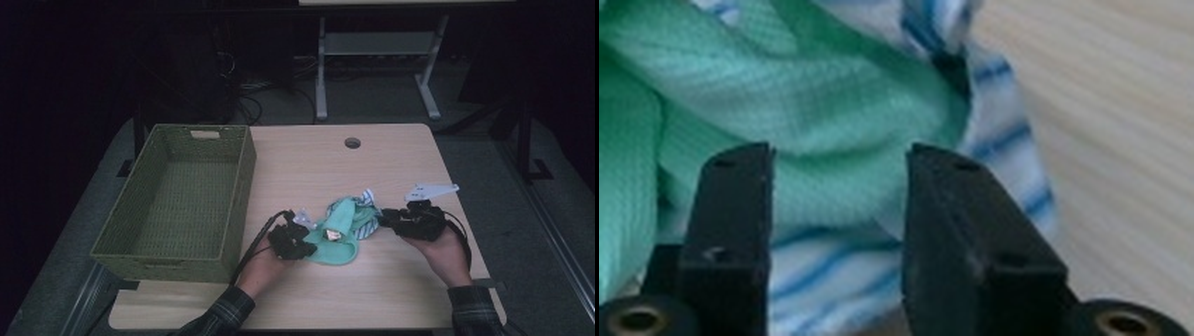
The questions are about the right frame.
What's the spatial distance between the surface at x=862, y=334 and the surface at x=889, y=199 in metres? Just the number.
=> 0.039
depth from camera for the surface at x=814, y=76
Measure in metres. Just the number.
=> 0.148
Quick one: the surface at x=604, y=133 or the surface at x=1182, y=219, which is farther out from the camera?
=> surface at x=1182, y=219
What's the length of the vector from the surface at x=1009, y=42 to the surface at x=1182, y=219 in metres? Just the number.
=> 0.068
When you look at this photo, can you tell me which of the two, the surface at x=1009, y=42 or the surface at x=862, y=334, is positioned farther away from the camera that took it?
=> surface at x=1009, y=42
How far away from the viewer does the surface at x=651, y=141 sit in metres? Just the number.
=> 0.173
